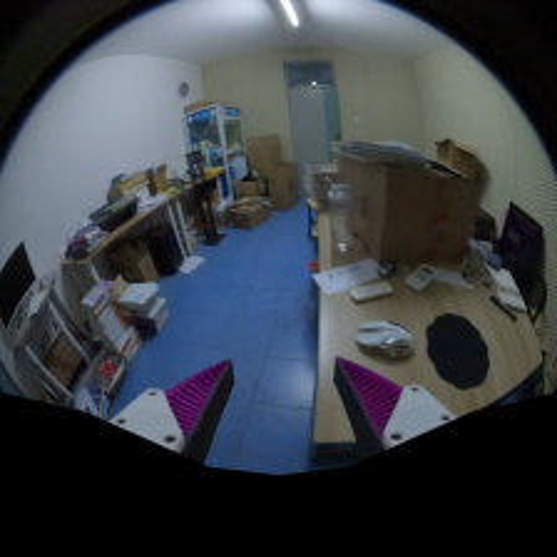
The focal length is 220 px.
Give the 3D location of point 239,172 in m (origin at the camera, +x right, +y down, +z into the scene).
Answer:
(-0.621, -1.677, 3.153)

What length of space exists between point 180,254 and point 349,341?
216.1cm

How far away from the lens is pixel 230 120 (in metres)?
2.872

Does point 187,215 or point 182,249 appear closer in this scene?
point 182,249

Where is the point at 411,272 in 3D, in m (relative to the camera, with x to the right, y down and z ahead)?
(0.408, -0.017, 0.581)

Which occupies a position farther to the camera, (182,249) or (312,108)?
(312,108)

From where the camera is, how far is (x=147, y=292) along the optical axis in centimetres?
135.3

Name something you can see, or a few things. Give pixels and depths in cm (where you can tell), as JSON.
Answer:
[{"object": "wooden desk", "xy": [339, 326], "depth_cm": 45.9}, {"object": "blue floor", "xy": [237, 299], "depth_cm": 169.1}, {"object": "dark monitor", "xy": [523, 249]}, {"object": "door", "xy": [309, 120], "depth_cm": 297.8}, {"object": "grey mouse", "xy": [381, 339], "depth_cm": 37.7}]

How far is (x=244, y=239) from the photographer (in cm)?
251.8

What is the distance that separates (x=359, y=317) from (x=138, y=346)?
5.164 ft

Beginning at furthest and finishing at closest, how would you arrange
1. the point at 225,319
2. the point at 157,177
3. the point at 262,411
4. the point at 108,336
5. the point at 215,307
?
the point at 157,177
the point at 215,307
the point at 225,319
the point at 108,336
the point at 262,411

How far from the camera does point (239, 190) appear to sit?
3.098 meters

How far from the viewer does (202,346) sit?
133.4 cm

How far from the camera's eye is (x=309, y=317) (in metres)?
1.467

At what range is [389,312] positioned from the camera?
472mm

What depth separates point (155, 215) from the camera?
7.315 ft

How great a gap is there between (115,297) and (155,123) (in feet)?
7.413

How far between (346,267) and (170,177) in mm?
2869
